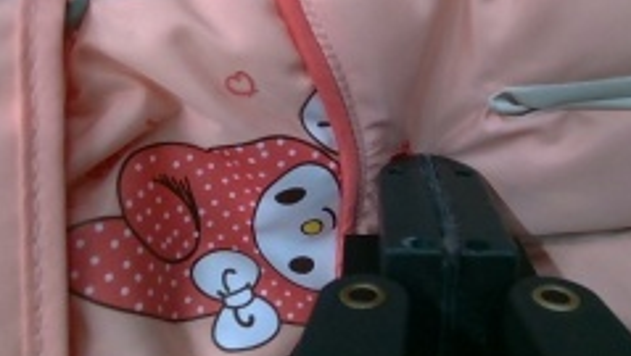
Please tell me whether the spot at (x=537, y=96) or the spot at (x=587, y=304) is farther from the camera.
the spot at (x=537, y=96)
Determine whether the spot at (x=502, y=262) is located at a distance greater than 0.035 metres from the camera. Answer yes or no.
yes
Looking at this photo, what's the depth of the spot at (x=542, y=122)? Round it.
~0.09 metres
